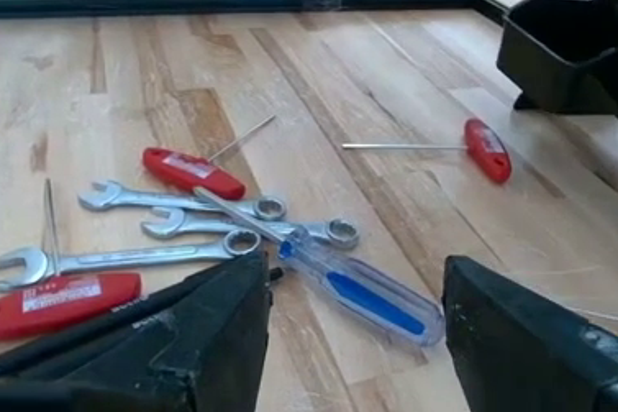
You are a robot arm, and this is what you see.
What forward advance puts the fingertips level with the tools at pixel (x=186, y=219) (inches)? roughly 7.8 in
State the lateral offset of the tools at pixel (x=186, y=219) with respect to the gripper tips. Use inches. 3.3 in left
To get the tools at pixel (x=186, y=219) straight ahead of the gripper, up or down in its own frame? down
